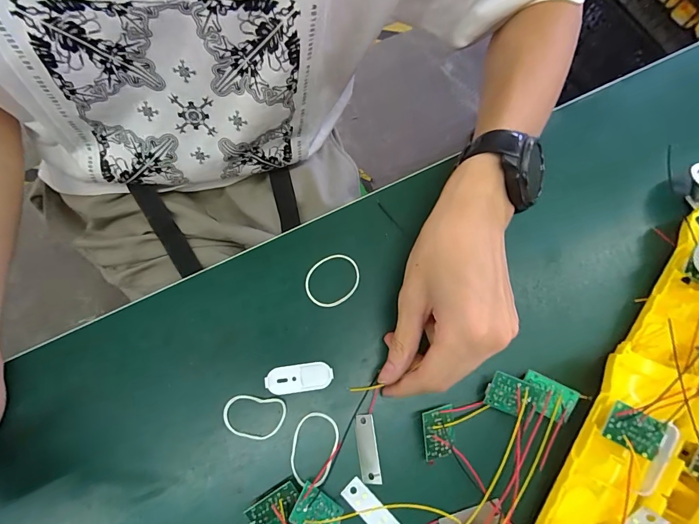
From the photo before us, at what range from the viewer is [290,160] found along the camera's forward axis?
16.21 inches

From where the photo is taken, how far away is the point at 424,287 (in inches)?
9.56

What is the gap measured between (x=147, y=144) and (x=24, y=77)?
0.096m

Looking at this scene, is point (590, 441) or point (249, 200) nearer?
point (590, 441)

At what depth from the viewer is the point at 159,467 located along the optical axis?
0.833 feet

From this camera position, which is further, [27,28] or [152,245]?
[152,245]

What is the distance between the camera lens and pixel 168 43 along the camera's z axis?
27.9 centimetres

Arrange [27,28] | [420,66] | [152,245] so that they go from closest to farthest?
1. [27,28]
2. [152,245]
3. [420,66]

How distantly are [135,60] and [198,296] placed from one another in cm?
18.9

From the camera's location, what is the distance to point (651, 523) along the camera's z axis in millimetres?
230

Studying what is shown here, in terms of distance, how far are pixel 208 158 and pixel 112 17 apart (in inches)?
5.09

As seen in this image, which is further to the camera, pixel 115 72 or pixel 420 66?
pixel 420 66

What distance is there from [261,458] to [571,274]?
286 mm

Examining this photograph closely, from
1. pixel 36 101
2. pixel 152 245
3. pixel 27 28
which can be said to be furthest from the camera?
pixel 152 245

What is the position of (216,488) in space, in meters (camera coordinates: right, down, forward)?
(-0.095, 0.161, 0.251)

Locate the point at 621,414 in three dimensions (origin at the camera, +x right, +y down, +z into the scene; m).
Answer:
(0.176, 0.099, 0.243)

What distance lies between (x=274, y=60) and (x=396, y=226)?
0.162m

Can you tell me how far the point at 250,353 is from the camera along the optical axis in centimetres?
27.8

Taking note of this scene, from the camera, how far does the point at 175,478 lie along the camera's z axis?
0.822ft

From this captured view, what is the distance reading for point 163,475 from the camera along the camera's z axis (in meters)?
0.252

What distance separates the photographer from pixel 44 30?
0.803 feet

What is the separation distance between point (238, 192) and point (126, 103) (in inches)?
5.50

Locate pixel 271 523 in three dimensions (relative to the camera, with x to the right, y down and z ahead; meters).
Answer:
(-0.053, 0.175, 0.236)
